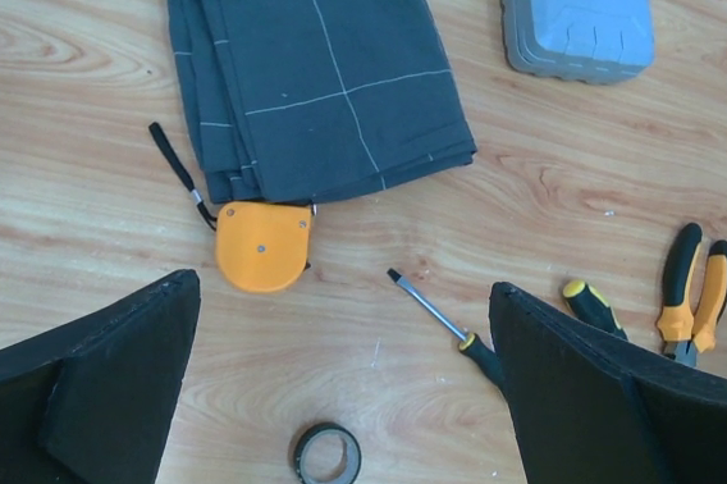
A curtain drawn sideways across the camera's view hides the pliers near (687, 332) sooner than the screwdriver near (471, 347). Was it drawn from the left or right?
[A] right
[B] left
-> [A]
In the horizontal range covered by the screwdriver near (471, 347) and the pliers near (687, 332), is the screwdriver near (471, 347) at the right or left end?
[A] right
[B] left
-> [B]
